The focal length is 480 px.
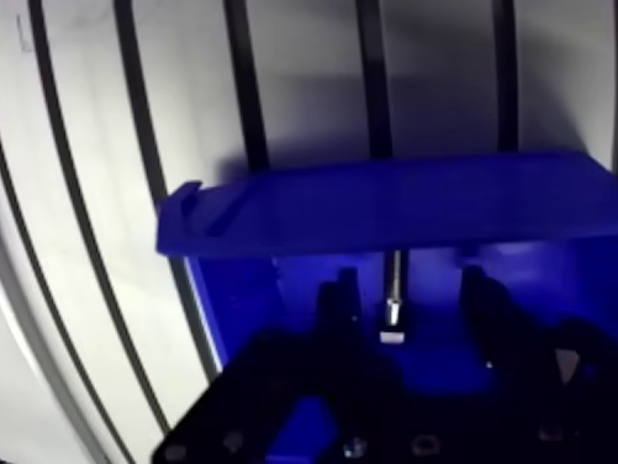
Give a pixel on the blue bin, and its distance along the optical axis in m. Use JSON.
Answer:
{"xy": [399, 204], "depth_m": 0.137}

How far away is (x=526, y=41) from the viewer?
0.494ft

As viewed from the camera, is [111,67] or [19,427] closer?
[111,67]

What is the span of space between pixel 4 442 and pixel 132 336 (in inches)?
9.30

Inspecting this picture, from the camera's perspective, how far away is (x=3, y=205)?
0.23 metres

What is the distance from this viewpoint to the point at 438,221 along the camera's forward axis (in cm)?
12.2

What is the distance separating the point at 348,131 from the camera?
17.9 cm

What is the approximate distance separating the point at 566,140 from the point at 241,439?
15.7 centimetres

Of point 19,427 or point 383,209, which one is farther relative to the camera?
point 19,427

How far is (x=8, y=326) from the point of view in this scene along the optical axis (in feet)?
0.84

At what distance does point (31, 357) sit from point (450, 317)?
0.26 m

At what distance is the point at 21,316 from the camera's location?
0.26 meters

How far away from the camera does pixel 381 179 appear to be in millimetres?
159

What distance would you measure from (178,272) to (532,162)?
0.17 m

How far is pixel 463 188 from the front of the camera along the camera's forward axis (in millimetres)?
142

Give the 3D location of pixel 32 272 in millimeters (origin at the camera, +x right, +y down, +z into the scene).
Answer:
(-164, 23, 245)

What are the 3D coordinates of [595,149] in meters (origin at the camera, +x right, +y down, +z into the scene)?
(0.114, -0.033, 0.162)
